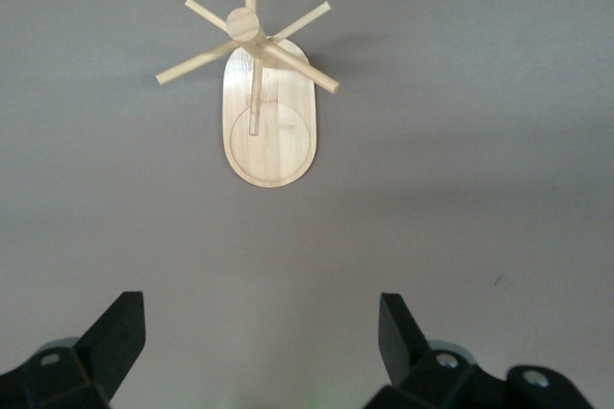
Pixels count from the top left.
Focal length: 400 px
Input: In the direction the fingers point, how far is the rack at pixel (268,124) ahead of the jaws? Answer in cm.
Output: About 43.4 centimetres.
